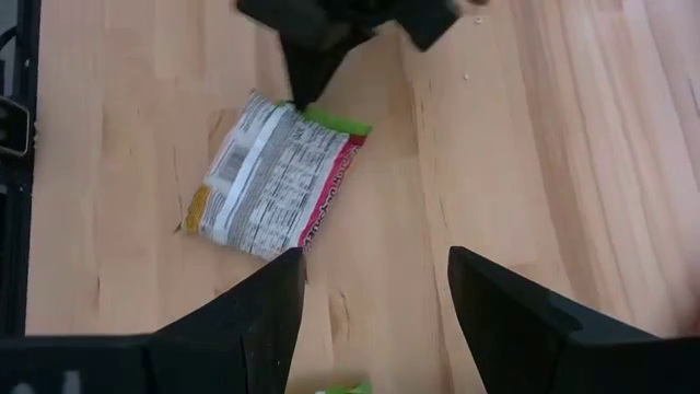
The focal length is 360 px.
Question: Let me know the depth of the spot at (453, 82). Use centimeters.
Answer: Approximately 33.2 cm.

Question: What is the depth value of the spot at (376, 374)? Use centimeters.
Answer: Approximately 28.2 cm.

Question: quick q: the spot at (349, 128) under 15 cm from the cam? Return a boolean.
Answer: False

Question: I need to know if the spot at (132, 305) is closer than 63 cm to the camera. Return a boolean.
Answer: True

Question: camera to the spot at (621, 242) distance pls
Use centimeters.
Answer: Approximately 31.3 cm.

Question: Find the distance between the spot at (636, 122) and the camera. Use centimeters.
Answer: Approximately 33.4 cm.

